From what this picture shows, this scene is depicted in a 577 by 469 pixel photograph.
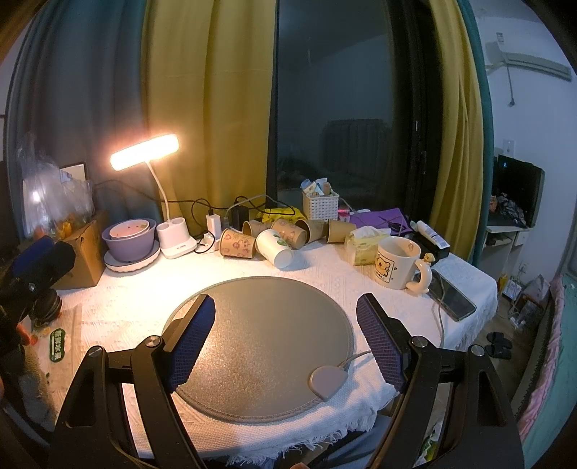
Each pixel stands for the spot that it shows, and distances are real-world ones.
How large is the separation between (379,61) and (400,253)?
105.6 cm

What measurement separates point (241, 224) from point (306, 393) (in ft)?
1.65

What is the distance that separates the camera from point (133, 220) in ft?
1.76

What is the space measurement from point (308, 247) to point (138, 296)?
44.8 cm

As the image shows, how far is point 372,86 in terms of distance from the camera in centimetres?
86.8

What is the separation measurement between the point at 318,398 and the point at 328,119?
0.94m

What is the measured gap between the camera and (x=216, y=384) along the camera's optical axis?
236mm

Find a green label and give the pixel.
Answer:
[57,345]

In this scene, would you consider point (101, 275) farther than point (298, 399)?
Yes

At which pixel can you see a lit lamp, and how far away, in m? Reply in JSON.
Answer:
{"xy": [144, 157], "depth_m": 0.379}

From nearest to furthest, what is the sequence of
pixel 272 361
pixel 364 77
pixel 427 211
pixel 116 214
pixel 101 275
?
pixel 272 361 → pixel 101 275 → pixel 116 214 → pixel 364 77 → pixel 427 211

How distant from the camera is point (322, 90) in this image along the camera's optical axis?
2.548 ft

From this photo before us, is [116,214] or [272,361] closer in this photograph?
[272,361]

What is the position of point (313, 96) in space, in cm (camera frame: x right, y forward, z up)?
(11.4, 77.0, 57.0)

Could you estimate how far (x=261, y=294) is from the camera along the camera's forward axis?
0.42 m

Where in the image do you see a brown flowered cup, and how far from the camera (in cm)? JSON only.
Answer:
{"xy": [238, 244], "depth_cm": 53.5}

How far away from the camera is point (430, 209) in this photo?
3.409 feet

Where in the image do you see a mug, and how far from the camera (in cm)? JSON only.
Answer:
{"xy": [397, 263], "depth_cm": 40.1}

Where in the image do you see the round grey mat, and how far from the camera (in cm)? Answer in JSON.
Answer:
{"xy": [267, 346], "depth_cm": 30.3}

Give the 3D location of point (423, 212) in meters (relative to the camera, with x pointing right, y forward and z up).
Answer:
(0.783, 1.081, 0.137)

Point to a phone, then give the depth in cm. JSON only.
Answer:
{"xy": [451, 296], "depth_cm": 36.1}

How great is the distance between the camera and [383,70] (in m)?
0.85

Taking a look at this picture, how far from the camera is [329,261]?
0.54 metres
